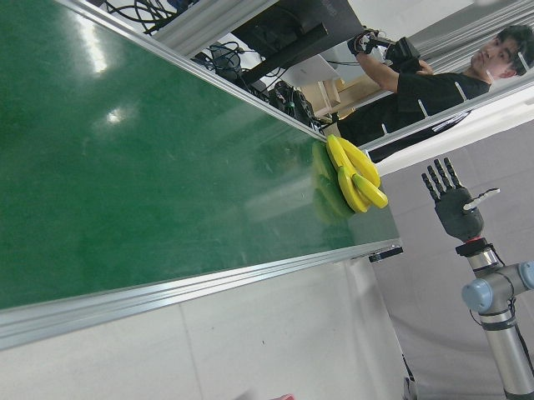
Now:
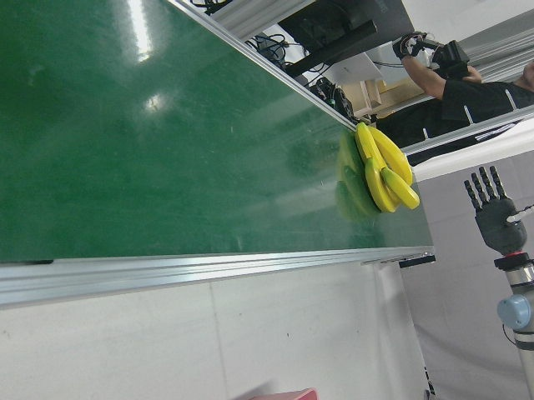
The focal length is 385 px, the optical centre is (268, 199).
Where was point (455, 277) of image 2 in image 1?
[423, 265]
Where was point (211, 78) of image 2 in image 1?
[158, 100]
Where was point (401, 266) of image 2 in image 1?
[371, 260]
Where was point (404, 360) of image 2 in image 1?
[381, 351]
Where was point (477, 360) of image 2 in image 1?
[450, 343]
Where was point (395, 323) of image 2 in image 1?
[370, 316]
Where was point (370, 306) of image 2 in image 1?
[344, 302]
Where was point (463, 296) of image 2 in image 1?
[432, 283]
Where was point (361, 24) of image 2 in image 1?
[312, 28]
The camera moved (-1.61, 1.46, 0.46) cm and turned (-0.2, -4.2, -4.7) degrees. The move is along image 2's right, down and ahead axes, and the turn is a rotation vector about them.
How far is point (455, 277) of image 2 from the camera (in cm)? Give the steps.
Same point in image 1: (423, 265)
Lens distortion: small
Without the rotation = (423, 265) rotated by (0.2, 4.2, 4.7) degrees = (451, 280)
Parallax in x = 451 − 455 = -4 px, too small to triangulate
Depth by eye ≈ 153.5 cm
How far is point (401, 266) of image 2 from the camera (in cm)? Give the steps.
Same point in image 1: (371, 260)
Lens distortion: small
Without the rotation = (371, 260) rotated by (0.2, 4.2, 4.7) degrees = (396, 270)
Parallax in x = 396 − 401 = -5 px, too small to triangulate
Depth by eye ≈ 129.7 cm
